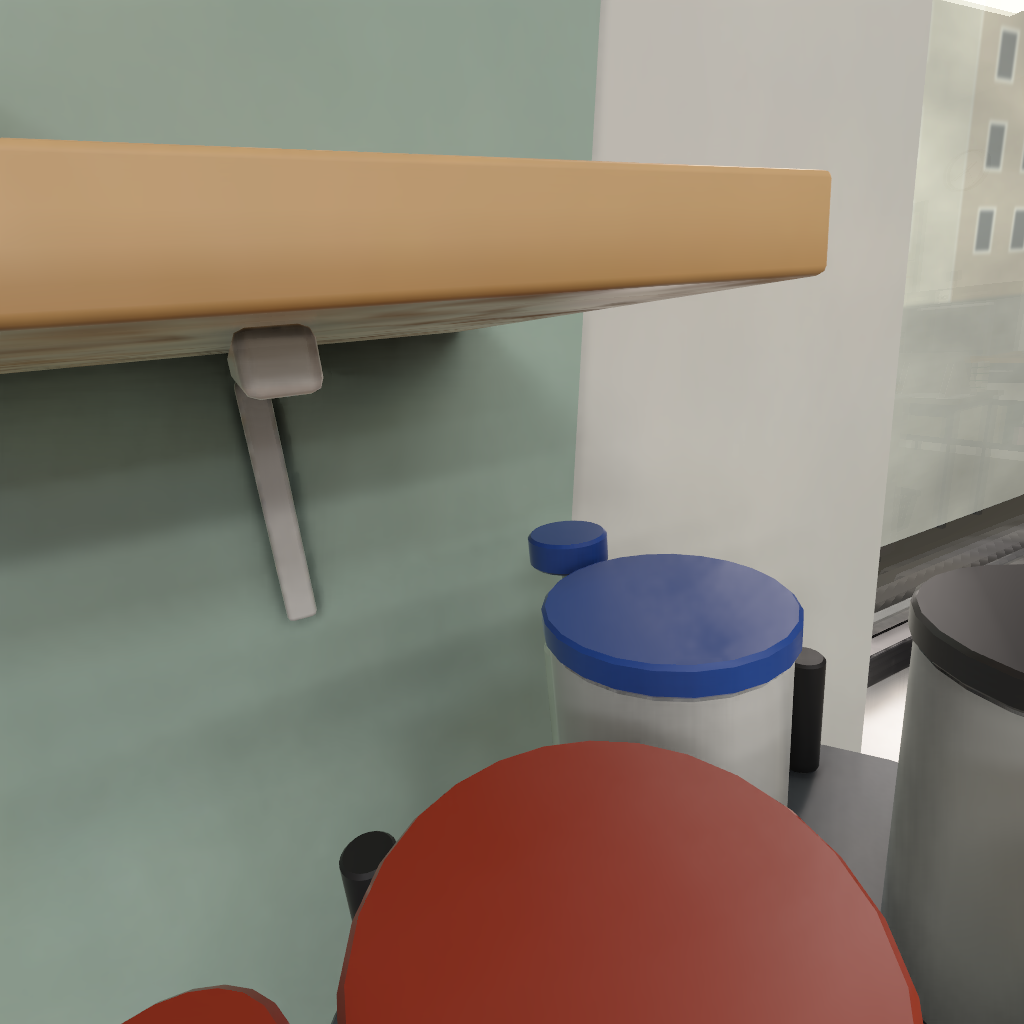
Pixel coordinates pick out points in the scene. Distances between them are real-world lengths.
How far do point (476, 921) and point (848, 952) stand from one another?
6.1 centimetres

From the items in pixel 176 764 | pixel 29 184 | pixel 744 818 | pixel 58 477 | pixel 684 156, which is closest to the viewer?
pixel 29 184

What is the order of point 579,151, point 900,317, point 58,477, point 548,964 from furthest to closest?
point 900,317 → point 579,151 → point 58,477 → point 548,964

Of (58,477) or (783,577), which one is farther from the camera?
(783,577)

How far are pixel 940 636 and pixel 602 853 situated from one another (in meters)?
0.13

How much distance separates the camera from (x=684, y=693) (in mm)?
174

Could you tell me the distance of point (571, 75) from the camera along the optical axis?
33.4 cm

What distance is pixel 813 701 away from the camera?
1.013ft

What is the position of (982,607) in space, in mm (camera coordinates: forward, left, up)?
(187, -154, -31)

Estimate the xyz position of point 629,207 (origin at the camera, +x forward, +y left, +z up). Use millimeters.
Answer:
(106, -22, 57)

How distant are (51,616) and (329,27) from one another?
1.043 feet

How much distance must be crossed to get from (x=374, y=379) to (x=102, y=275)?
25.4 cm

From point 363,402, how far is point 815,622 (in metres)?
0.48

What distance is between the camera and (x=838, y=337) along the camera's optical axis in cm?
48.7

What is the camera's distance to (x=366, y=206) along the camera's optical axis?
8.7 cm

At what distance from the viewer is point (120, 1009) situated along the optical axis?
0.34 m

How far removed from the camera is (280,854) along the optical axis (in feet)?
1.19

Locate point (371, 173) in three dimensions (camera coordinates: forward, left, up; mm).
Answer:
(86, 21, 51)

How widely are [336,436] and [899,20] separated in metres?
0.53

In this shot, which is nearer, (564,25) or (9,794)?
(9,794)

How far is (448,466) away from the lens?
0.35m

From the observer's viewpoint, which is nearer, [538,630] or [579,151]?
[579,151]

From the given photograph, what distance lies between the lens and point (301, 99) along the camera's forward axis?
0.28 m
